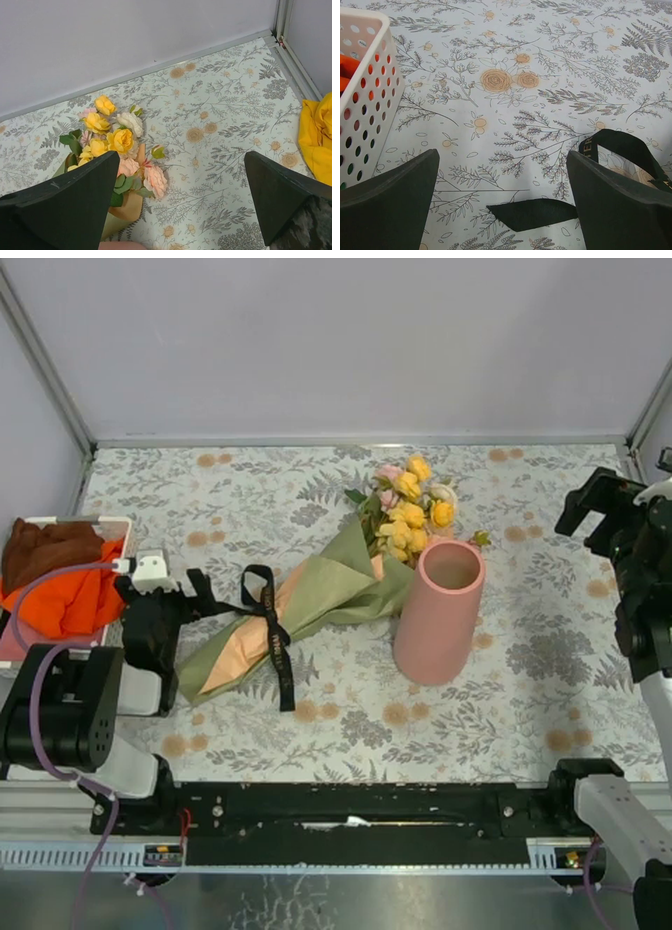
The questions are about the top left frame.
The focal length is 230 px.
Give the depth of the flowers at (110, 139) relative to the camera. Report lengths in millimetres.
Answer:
That's 473 mm.
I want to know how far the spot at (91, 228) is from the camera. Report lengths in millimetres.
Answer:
109 mm or so.
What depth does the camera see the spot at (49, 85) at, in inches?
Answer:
Approximately 27 in.
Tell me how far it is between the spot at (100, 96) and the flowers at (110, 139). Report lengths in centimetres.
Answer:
About 12 cm apart.
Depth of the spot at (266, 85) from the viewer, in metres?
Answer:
Estimated at 0.52 m.
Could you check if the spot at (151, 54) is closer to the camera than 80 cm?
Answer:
Yep.
